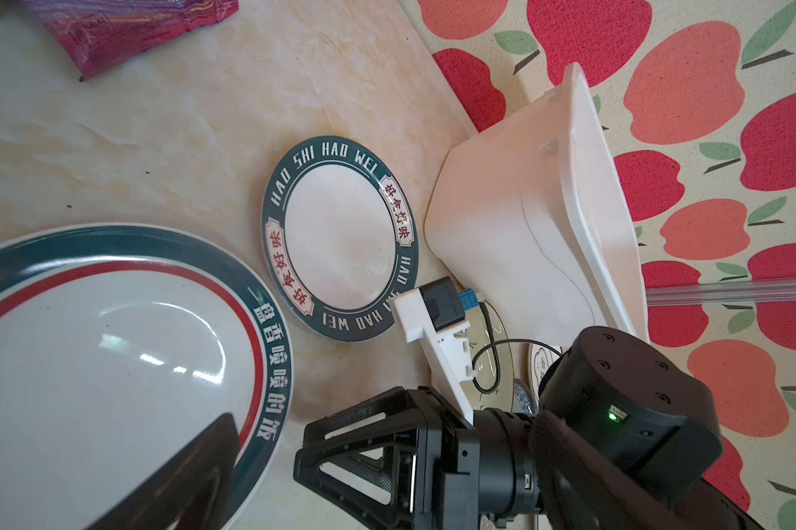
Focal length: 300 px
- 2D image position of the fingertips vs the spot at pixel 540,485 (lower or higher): Higher
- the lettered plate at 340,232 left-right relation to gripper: Left
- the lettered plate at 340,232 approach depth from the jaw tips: 20.5 centimetres
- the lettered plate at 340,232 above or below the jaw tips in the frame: Above
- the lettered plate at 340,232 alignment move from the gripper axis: Left by 4.5 centimetres / down by 2.5 centimetres
